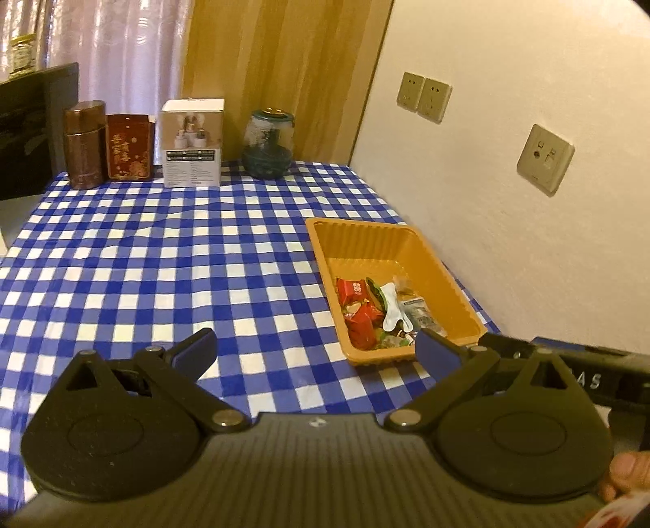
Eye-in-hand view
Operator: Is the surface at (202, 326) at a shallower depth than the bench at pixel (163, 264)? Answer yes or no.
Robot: Yes
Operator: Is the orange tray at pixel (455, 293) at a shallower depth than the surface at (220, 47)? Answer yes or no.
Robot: Yes
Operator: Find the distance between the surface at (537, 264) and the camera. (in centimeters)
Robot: About 39.0 cm.
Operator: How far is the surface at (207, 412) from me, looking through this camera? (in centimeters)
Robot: 6.1 cm.
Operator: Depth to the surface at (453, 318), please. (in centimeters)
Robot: 41.2 cm from the camera.
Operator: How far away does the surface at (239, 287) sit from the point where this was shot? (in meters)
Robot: Maybe 0.436 m.
